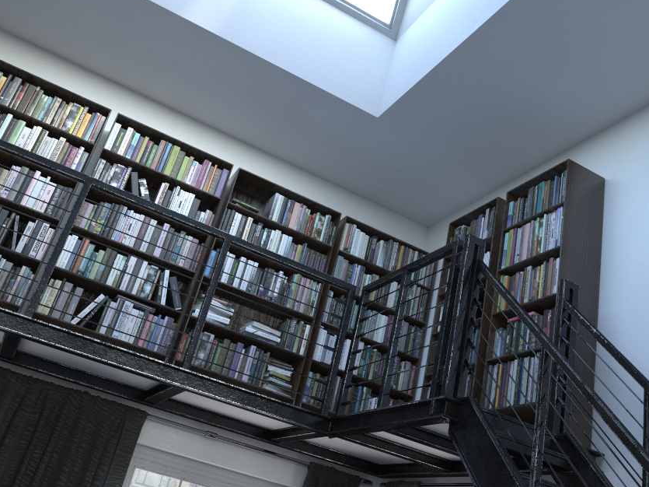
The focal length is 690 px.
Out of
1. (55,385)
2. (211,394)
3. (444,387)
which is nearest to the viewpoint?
(444,387)

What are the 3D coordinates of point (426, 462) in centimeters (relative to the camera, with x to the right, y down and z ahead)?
(62, 132, 418)

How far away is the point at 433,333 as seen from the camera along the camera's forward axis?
15.1 feet

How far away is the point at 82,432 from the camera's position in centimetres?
419

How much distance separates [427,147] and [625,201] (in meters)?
1.48

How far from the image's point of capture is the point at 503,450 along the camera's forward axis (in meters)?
2.70

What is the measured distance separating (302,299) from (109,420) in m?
1.48

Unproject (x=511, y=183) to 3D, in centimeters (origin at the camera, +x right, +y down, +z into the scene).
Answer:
(137, -44, 500)

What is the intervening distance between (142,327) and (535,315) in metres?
2.38

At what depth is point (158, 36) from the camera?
176 inches

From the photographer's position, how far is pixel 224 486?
467 cm

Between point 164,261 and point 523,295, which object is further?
point 164,261

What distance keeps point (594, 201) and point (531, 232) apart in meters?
0.40

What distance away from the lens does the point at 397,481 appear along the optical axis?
15.4 feet

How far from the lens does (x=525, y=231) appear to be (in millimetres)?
4140

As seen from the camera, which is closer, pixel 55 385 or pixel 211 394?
pixel 211 394

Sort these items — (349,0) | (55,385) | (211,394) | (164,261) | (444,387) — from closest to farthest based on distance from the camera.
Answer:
(444,387) → (211,394) → (55,385) → (164,261) → (349,0)

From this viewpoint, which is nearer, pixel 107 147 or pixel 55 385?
pixel 55 385

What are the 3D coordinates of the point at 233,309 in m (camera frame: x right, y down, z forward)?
(-0.65, 0.47, 4.94)

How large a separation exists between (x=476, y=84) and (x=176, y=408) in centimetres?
279

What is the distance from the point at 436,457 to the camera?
4223mm

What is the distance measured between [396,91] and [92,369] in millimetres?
2601

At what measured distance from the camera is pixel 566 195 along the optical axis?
3875 mm
